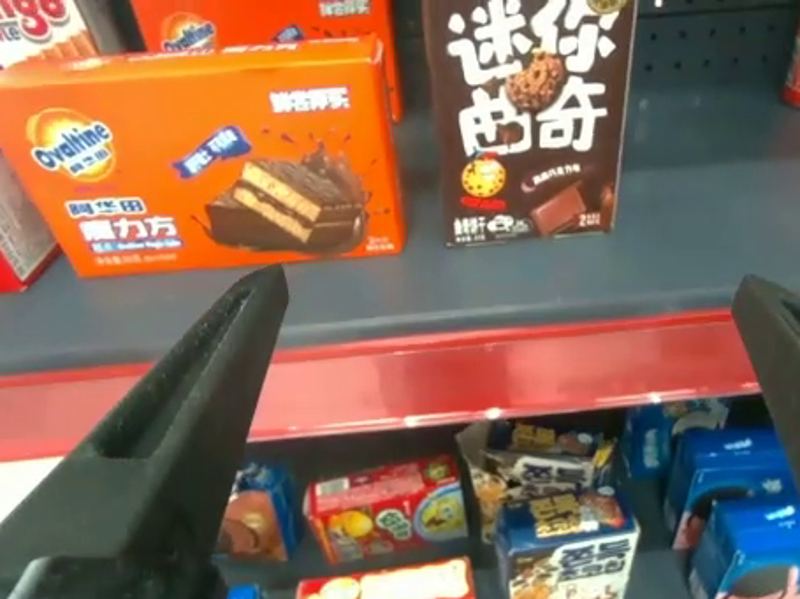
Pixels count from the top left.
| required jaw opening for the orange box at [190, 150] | 0.101 metres. |
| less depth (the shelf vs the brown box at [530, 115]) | The brown box. |
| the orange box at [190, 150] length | 0.176 metres. |
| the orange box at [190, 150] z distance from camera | 0.267 metres. |
